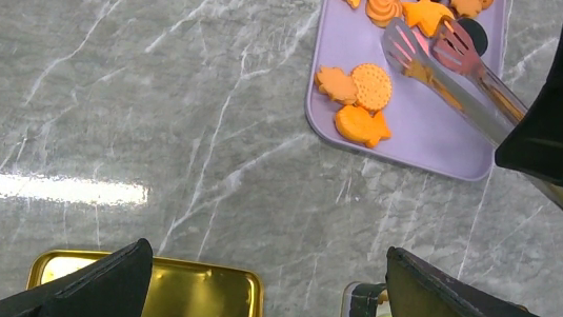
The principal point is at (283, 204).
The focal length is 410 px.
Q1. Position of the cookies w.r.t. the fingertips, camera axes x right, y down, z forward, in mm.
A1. [92, -133, 252]

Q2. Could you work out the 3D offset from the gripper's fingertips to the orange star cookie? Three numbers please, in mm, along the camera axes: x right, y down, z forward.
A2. [154, -217, 281]

